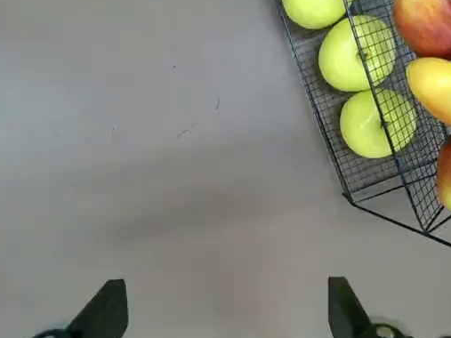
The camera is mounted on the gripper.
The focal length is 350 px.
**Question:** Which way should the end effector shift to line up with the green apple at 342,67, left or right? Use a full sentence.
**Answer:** For alignment with the green apple at 342,67, the direction of travel is right.

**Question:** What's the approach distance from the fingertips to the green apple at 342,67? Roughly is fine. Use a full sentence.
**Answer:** Along where the gripper points, the separation between its tips and the green apple at 342,67 is 0.36m.

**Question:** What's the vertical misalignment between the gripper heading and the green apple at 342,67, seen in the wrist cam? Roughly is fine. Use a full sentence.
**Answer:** In the wrist view, the vertical jog that puts the tool tip in line with the green apple at 342,67 is 0.15m up.

